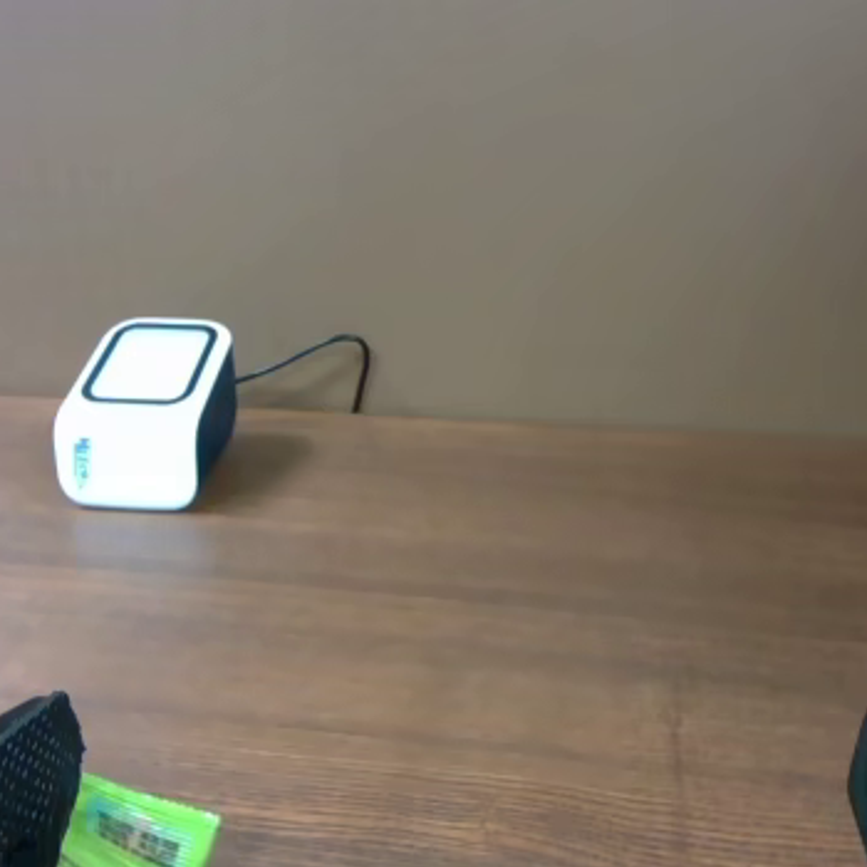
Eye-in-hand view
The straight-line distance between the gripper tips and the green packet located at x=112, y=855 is 8.9 inches.
